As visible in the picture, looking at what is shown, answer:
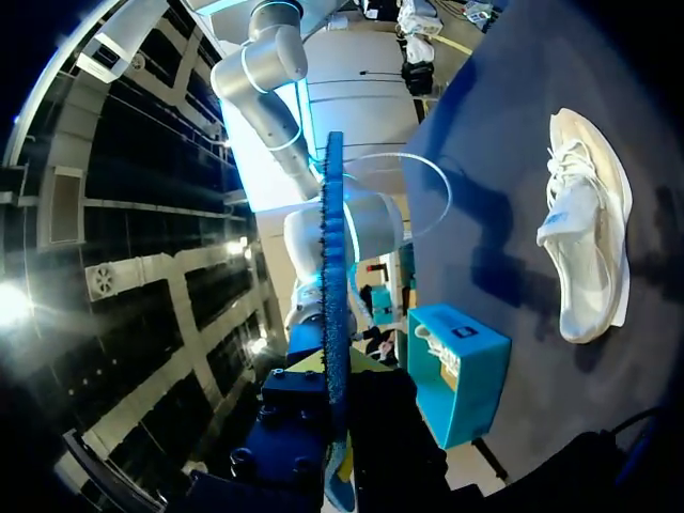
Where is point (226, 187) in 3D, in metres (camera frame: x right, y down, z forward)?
(-2.830, -1.859, 4.913)

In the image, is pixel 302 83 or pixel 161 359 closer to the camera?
pixel 302 83

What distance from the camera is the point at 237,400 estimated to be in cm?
423.6

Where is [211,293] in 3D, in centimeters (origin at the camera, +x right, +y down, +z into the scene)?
(-276.7, 67.1, 428.0)

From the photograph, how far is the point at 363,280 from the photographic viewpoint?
96.22 inches

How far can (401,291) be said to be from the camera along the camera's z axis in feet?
6.312

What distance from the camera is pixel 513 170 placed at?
12.17 inches

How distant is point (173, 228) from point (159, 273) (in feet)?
3.020

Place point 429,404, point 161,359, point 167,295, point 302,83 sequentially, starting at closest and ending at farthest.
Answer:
point 429,404
point 302,83
point 161,359
point 167,295

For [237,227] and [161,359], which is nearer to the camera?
[161,359]

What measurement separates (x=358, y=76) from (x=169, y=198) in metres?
3.831

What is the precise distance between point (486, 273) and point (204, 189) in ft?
17.501

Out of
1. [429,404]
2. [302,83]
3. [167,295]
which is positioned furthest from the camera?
[167,295]

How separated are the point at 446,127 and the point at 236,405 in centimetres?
588.3

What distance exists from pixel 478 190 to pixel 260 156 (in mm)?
1586

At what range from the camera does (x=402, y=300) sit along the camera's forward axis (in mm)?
1959

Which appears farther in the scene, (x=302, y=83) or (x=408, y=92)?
(x=408, y=92)

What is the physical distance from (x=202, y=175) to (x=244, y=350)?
4.273m

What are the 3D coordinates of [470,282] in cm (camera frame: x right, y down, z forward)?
(35.7, 5.6, 54.2)

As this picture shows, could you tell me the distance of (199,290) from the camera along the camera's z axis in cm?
396.1

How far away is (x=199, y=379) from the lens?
339.1cm

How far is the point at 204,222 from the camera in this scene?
4275 millimetres

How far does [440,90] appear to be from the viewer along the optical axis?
1.498 meters
